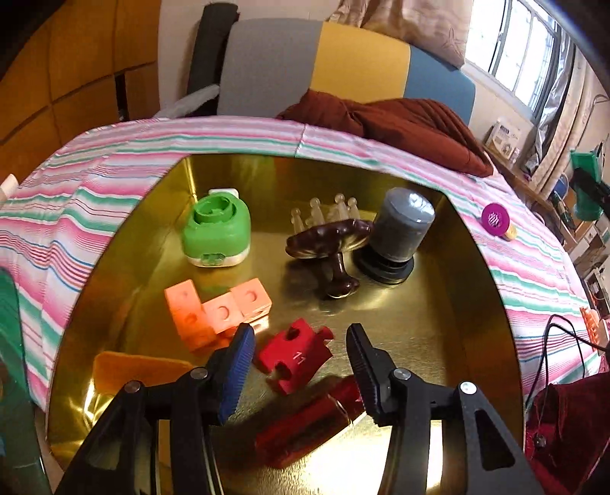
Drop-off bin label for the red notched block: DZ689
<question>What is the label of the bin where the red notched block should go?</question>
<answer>The red notched block should go in the bin labelled DZ689.</answer>
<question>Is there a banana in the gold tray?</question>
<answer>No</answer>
<question>Looking at this photo, is the point at (x=413, y=359) or the red tube at pixel (x=305, y=423) farther from where the picture was taken? Tell me briefly.</question>
<answer>That would be the point at (x=413, y=359).</answer>
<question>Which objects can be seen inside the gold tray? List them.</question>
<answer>Green and white item, brown item with clear prongs, grey and black cylinder, orange blocks, flat orange piece, red notched block, red tube</answer>
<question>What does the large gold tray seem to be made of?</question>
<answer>It seems to be made of shiny, gold-coloured metal.</answer>
